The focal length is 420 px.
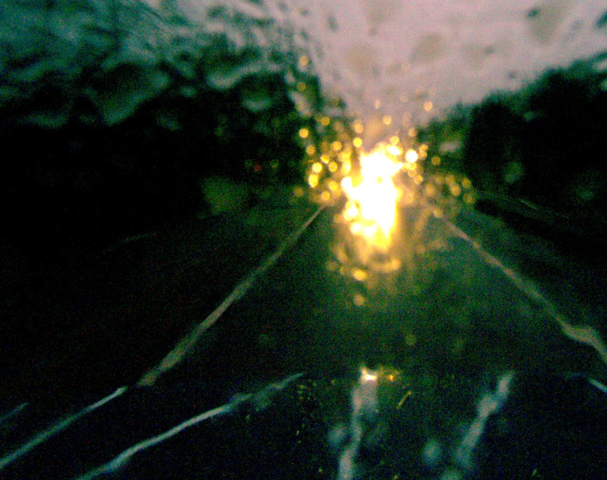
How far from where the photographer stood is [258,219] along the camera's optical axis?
13431 millimetres

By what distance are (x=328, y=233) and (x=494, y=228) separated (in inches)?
154

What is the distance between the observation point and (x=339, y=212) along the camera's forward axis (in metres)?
13.3

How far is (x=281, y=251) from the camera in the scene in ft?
26.8

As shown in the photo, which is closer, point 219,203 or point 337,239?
point 337,239

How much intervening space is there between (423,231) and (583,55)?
32.0 metres

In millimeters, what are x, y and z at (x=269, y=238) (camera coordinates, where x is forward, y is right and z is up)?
(9837, -748, 57)

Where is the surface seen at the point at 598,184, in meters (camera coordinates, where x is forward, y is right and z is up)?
(16.36, 12.82, 2.22)

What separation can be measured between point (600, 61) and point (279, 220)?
97.9 ft

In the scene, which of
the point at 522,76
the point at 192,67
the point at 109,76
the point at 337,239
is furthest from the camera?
the point at 522,76

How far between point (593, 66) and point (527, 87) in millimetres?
9223

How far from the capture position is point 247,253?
8.48 m

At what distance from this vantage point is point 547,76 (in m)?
31.5

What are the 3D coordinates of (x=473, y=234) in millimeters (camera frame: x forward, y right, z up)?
(8777, 3713, 79)

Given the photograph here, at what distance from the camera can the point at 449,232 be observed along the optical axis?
29.8ft

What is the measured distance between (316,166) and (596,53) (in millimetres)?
42382

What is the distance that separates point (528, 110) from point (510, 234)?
3670cm

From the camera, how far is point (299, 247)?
8436mm

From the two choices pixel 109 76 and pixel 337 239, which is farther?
pixel 109 76

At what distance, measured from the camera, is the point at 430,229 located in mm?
9437

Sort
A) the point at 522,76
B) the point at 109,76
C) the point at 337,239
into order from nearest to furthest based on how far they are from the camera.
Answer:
the point at 337,239
the point at 109,76
the point at 522,76

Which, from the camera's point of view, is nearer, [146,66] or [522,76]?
[146,66]

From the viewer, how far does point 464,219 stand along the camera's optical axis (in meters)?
10.7
